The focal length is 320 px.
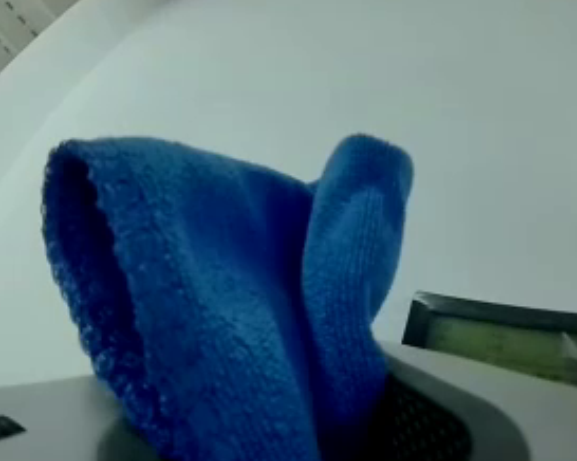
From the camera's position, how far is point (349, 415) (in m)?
0.08

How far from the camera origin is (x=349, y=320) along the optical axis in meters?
0.08

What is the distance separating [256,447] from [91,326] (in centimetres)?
4.4

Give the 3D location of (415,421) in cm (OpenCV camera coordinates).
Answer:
(3.0, 4.9, 7.1)

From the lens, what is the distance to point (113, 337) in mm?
66

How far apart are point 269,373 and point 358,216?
4.3 centimetres

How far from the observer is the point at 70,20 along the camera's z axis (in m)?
1.11

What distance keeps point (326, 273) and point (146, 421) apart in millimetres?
54

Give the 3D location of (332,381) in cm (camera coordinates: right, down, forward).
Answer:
(1.0, 3.9, 7.8)

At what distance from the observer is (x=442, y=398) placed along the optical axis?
67 mm

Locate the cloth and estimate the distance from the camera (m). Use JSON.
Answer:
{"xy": [218, 326], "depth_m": 0.066}

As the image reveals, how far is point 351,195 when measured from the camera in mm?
81

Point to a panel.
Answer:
(508,339)

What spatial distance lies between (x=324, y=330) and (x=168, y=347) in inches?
1.43

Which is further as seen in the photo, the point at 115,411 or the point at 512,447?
the point at 115,411

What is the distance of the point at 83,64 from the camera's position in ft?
4.04

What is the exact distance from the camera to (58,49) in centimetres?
114.0
